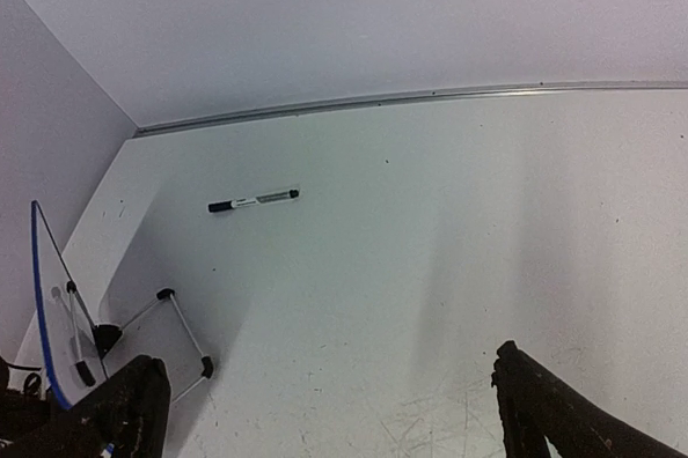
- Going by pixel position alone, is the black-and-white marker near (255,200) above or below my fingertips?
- Above.
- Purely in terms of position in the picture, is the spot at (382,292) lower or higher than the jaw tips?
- Higher.
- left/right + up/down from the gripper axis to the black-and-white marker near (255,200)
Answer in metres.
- Left by 0.097 metres, then down by 0.170 metres.
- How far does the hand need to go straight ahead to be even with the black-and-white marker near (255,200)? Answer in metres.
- Around 0.399 metres.
